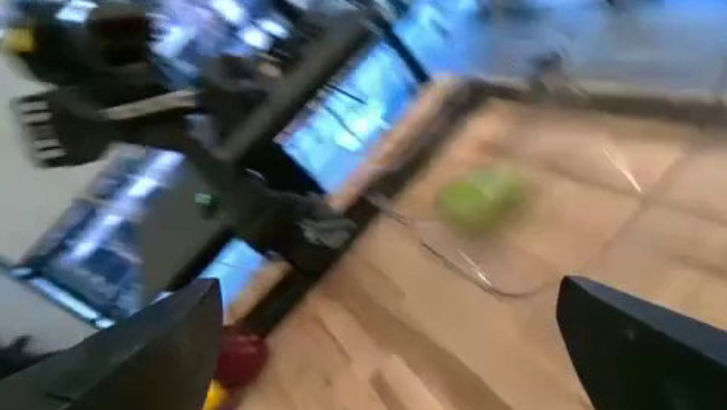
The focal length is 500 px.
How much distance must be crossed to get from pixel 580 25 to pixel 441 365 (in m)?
2.360

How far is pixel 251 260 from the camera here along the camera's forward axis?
0.948 metres

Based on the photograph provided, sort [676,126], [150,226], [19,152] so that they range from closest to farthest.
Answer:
1. [676,126]
2. [150,226]
3. [19,152]

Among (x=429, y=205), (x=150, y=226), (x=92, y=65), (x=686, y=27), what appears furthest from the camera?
(x=686, y=27)

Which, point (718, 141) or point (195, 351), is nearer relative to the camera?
point (195, 351)

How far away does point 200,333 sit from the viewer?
92mm

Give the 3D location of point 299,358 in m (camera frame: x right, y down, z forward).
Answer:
(-0.084, 0.200, 0.653)

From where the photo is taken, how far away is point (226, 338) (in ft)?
2.217

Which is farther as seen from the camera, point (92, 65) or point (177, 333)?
point (92, 65)

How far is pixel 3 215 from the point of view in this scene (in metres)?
2.812

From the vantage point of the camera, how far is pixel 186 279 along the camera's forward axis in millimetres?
988

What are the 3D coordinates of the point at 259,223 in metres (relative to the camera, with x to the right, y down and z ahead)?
(-0.142, 0.025, 0.681)

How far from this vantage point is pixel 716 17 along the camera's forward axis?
1834mm

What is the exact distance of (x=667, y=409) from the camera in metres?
0.076

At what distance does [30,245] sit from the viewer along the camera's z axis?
114.43 inches

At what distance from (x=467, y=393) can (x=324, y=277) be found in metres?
0.333

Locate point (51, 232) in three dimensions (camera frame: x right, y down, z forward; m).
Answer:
(-1.859, 0.166, 2.942)

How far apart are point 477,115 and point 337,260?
0.302 metres

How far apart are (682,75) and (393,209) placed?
387 mm

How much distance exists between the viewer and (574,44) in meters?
2.348

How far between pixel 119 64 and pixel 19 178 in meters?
2.951

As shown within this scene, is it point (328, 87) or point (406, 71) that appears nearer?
point (328, 87)

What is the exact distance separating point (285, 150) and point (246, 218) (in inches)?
14.40
